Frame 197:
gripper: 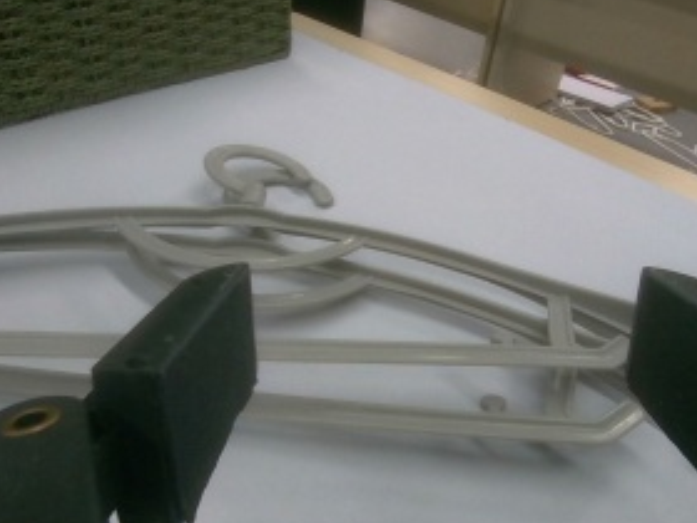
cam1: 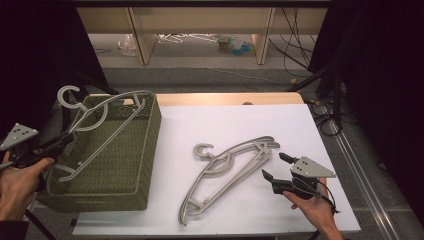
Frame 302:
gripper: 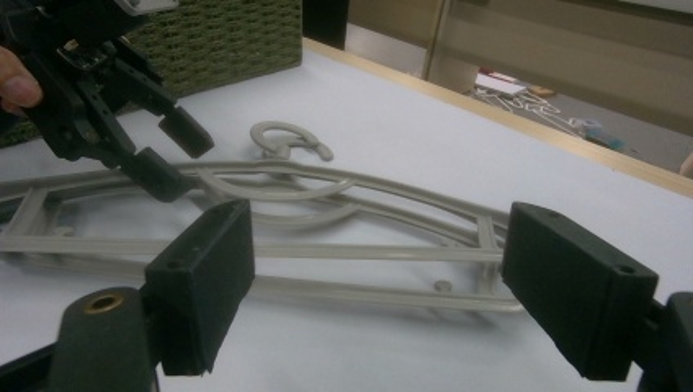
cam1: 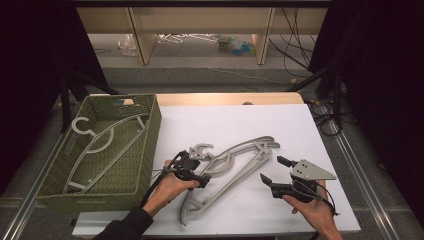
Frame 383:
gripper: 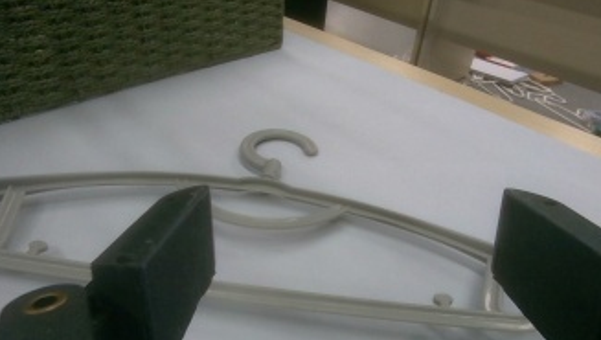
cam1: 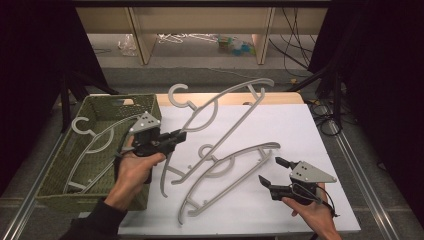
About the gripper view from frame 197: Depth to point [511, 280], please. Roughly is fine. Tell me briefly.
About 271 millimeters from the camera.
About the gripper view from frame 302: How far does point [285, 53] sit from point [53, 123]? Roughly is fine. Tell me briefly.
Around 346 millimeters, point to point.
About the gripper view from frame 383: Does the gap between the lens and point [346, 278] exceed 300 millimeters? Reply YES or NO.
NO.
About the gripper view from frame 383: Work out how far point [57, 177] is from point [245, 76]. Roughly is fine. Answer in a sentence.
The distance is about 235 millimeters.
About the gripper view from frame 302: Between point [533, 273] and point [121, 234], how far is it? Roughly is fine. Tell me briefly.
Around 256 millimeters, point to point.
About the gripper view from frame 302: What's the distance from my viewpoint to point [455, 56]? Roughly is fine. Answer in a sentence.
That's 1741 millimeters.
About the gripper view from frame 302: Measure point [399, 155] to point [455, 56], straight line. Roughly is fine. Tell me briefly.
Straight line: 1607 millimeters.
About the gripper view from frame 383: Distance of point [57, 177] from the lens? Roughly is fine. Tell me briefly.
About 286 millimeters from the camera.
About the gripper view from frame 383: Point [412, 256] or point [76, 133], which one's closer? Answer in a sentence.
Point [412, 256] is nearer.
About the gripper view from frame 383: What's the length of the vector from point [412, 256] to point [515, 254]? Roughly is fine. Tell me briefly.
Around 171 millimeters, point to point.
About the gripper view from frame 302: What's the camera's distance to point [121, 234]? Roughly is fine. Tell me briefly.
245 millimeters from the camera.
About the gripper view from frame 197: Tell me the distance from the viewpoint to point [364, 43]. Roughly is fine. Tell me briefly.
601 millimeters.
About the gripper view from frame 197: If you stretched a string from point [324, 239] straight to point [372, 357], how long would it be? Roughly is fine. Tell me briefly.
Straight line: 90 millimeters.
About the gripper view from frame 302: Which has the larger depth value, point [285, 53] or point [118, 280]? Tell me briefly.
Probably point [285, 53].
